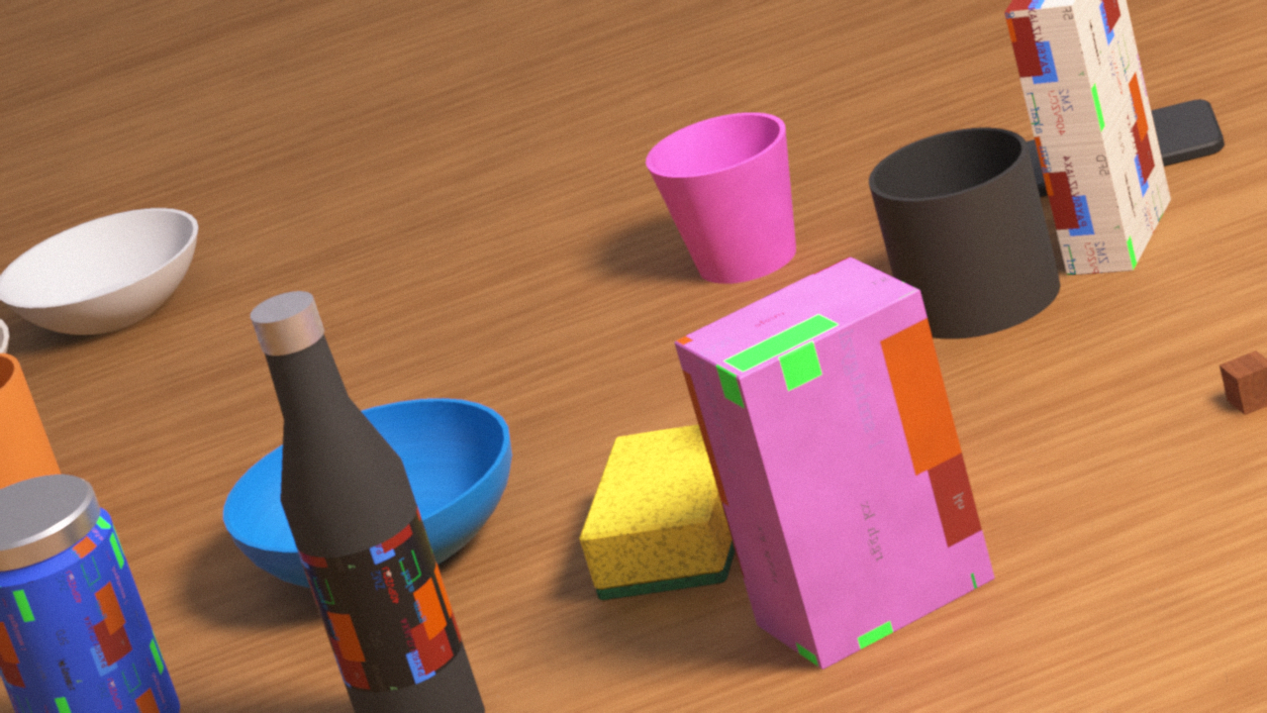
The block @ 1245,381: less than 1 m from camera?
A: Yes
B: No
B: No
Report the depth difference of the mug @ 967,230 with respect to the point at 271,370.
A: 0.18 m
B: 0.28 m
C: 0.12 m
D: 0.08 m
B: 0.28 m
The cup @ 730,194 — depth?
A: 1.15 m
B: 0.63 m
C: 2.10 m
D: 3.85 m
C: 2.10 m
Of the bowl @ 102,271 and the point at 916,478, is the latter farther from the camera?
A: No
B: Yes
A: No
The point at 43,355 vs the point at 590,691, which is nearer the lens?
A: the point at 590,691
B: the point at 43,355
A: the point at 590,691
What margin of depth does the point at 690,416 have over the point at 807,396?
A: 0.32 m
B: 0.52 m
A: 0.32 m
